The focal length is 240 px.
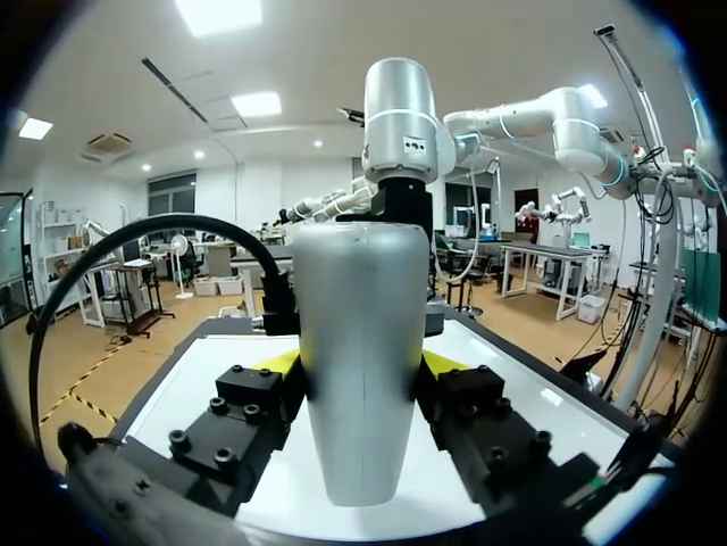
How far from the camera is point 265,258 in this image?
9.6 cm

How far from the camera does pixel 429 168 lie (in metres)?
0.262

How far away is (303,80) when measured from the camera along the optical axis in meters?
2.008

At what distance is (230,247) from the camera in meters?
3.467

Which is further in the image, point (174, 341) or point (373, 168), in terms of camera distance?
point (174, 341)

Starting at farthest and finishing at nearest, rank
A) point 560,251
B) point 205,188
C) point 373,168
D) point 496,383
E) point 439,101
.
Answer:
1. point 205,188
2. point 439,101
3. point 560,251
4. point 373,168
5. point 496,383

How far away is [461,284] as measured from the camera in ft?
7.380

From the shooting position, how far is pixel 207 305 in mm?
2742

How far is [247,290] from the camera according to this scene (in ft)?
4.958

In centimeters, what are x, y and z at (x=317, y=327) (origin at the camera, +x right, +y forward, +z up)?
(-1.7, 8.5, -2.2)

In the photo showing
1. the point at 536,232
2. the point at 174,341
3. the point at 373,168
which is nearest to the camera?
the point at 373,168

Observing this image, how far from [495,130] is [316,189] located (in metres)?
4.695

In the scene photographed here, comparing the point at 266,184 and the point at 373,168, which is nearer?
the point at 373,168

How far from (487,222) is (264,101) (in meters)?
4.728

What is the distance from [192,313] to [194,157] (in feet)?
10.719

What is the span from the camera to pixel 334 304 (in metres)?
0.081

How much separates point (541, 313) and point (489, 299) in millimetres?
806

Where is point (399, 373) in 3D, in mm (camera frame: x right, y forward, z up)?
(14, 87, -42)

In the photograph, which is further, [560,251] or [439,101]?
[439,101]

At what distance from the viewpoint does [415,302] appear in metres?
0.087

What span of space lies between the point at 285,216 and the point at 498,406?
70.56 inches

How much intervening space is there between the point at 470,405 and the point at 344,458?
68 millimetres

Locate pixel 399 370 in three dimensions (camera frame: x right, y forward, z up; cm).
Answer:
(1.4, 8.7, -4.1)
